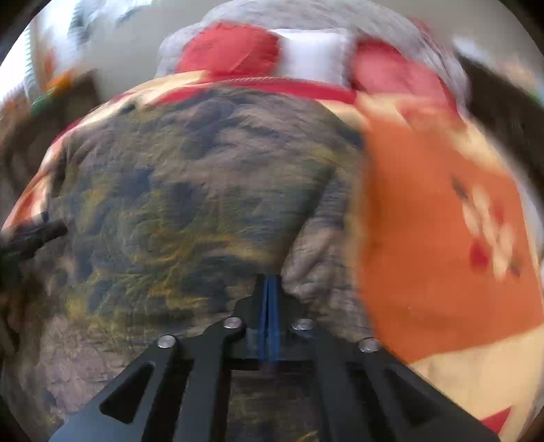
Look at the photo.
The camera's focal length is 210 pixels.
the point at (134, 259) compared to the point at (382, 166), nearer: The point at (134, 259).
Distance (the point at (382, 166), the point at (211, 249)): 14.0 centimeters.
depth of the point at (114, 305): 9.7 centimeters.
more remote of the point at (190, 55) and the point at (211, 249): The point at (190, 55).
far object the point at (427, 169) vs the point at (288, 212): The point at (427, 169).
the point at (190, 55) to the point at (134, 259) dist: 77.6 centimeters.
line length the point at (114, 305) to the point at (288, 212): 12.3 centimeters.
